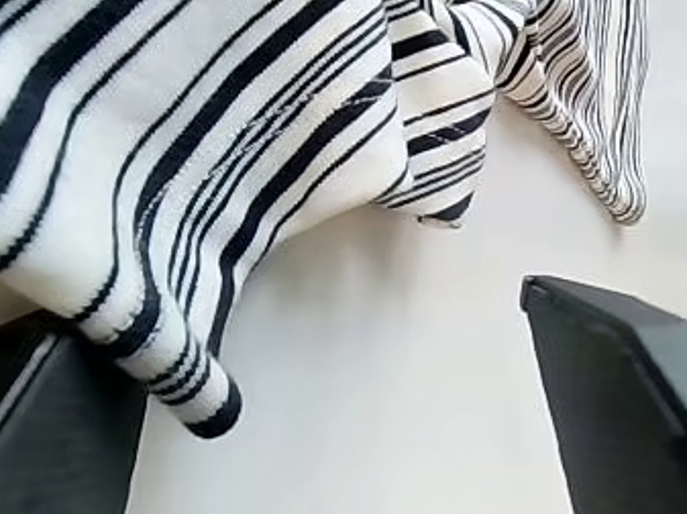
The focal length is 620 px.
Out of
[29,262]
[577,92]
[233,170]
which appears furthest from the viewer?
[577,92]

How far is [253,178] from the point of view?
0.091 meters

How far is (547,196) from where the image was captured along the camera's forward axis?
24.9 centimetres

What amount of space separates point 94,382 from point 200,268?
0.020 m

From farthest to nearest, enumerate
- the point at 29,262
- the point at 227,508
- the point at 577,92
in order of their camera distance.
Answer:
the point at 577,92 → the point at 227,508 → the point at 29,262

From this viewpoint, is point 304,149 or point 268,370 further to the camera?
point 268,370

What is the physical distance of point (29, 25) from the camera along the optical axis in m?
0.067

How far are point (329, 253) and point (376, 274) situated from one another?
0.021 m

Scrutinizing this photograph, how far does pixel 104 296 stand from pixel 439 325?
128mm

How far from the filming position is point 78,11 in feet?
0.232

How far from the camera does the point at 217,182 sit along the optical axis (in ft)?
0.285

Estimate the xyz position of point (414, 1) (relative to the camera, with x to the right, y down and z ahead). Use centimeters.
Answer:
(1.5, -5.2, 12.6)

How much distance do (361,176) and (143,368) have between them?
0.150 feet

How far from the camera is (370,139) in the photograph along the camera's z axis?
0.327 ft

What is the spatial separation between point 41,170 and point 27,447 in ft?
0.094

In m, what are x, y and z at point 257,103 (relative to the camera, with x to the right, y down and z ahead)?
(-0.012, -0.022, 0.089)

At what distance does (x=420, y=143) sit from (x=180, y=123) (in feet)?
0.193

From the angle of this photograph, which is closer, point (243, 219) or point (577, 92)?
point (243, 219)

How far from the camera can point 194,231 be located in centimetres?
8.4

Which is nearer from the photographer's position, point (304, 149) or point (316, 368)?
point (304, 149)

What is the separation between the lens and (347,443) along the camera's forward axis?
15.1 cm

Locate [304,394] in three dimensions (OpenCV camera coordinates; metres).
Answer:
(-0.009, 0.030, 0.136)

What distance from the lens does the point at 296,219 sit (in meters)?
0.097
